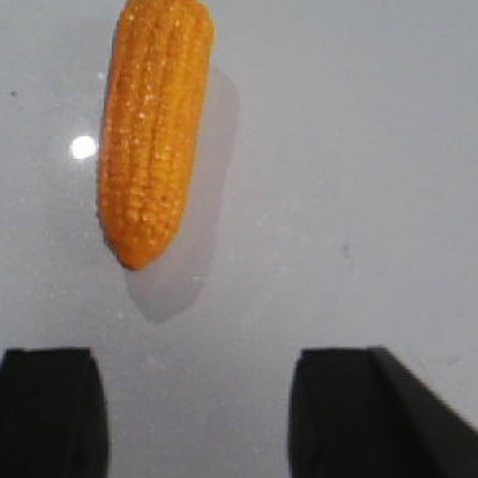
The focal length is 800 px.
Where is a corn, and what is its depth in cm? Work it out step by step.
Location: (162, 34)
Edges: (105, 122), (196, 135)
Size in the image = √((196 - 105)² + (135 - 122)²) = 92 px
True size ≈ 4.1 cm
Distance = focal length × true size / size in the image = 800 × 4.1 / 92 = 35.7 cm
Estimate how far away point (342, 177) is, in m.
0.366
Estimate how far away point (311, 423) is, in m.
0.101
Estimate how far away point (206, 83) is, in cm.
37.4
